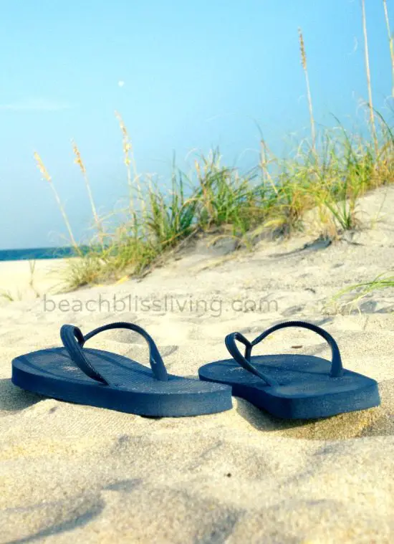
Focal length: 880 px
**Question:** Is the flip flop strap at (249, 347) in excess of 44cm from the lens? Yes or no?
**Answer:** yes

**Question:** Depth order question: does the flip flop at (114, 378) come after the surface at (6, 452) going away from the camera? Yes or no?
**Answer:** yes

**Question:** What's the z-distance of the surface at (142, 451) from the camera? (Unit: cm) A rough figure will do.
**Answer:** Estimated at 77cm.

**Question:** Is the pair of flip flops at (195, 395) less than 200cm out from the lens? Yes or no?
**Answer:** yes

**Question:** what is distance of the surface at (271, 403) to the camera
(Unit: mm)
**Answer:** Looks like 857mm.

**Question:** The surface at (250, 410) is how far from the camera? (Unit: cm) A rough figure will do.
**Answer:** Maybe 89cm.

